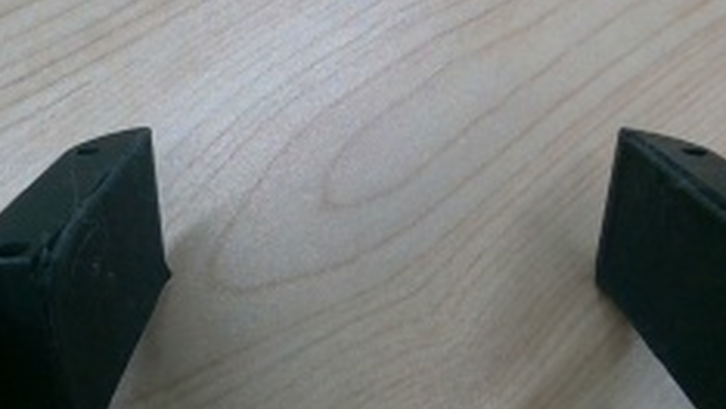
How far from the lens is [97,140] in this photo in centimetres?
9.3

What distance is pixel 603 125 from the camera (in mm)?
120

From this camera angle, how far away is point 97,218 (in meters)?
0.078

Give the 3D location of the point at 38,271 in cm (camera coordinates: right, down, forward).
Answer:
(-3.2, 0.7, 6.6)

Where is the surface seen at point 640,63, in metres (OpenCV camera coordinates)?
(0.051, -0.026, 0.126)

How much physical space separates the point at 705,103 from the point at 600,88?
1.9 centimetres

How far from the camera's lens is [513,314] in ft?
0.343

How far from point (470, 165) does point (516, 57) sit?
0.98 inches

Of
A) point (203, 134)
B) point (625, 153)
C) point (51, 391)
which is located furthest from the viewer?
point (203, 134)

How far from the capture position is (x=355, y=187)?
0.112 m

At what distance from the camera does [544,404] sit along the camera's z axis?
9.9cm

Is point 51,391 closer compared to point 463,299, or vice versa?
point 51,391

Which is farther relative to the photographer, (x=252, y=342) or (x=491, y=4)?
(x=491, y=4)

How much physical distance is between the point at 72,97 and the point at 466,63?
0.070 metres

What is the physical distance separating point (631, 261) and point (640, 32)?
5.8cm

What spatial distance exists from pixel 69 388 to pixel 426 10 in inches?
3.60

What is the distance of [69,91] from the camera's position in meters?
0.117

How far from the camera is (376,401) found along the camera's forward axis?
9.8 centimetres

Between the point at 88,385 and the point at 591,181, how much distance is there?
84mm

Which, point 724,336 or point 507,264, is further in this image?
point 507,264

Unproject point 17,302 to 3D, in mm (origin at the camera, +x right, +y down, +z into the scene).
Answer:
(-34, 10, 66)

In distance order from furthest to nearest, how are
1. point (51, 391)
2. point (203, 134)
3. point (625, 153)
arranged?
1. point (203, 134)
2. point (625, 153)
3. point (51, 391)

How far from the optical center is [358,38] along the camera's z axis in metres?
0.125
